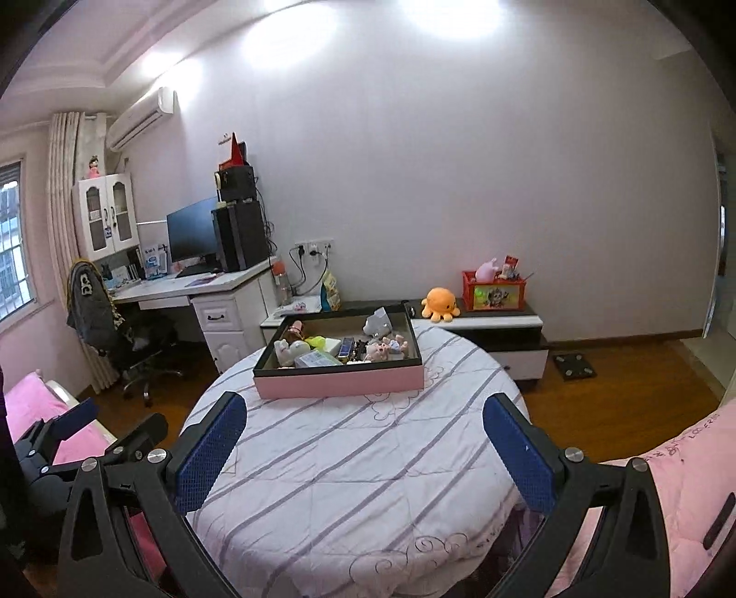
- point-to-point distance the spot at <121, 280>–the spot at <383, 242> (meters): 2.24
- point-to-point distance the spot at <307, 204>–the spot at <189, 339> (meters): 1.59
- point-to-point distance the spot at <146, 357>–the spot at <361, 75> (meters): 2.23
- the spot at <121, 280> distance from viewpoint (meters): 1.79
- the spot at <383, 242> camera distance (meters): 1.56
